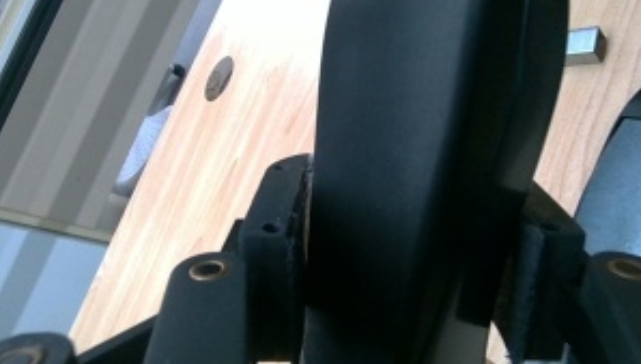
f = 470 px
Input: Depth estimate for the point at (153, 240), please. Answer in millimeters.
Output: 466 millimeters
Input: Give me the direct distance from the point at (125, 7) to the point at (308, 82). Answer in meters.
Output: 1.271 meters
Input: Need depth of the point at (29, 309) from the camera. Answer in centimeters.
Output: 135.6 centimeters
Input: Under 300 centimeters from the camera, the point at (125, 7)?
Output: yes
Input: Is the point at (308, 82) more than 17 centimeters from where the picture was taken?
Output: yes
